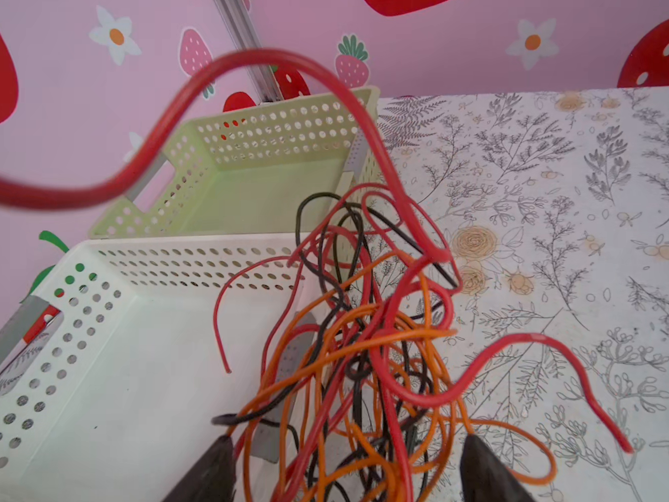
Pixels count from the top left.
To push the white basket seen at [110, 406] out of the shot without it ever being centred, should the camera turn right or left?
A: left
B: right
Answer: B
Which direction, right or left, would you tug the white basket seen at [110, 406] to get it nearer the middle of the image?
A: right
B: left
Answer: A
